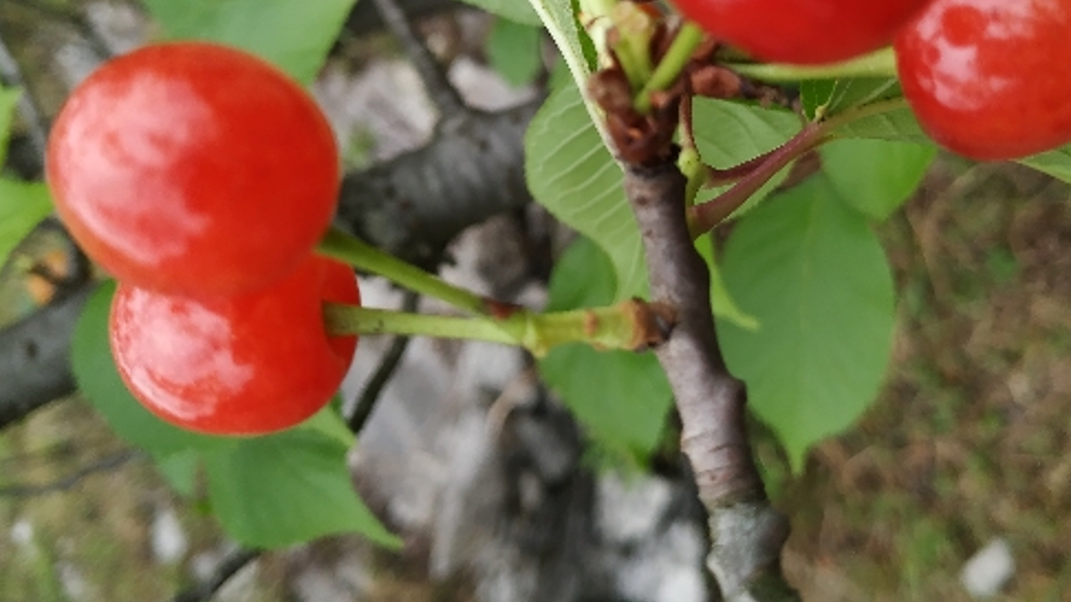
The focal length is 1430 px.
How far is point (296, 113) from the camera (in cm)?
10.3
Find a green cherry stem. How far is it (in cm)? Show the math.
Position in the image: (512, 327)
Endpoints: (327, 323), (666, 331)
Size in the image = √((666 - 327)² + (331 - 323)²) = 339 px
True size ≈ 2.8 cm
Depth = focal length · true size / size in the image = 1430 · 2.8 / 339 = 11.8 cm
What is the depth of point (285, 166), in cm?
10.2
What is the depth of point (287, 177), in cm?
10.2
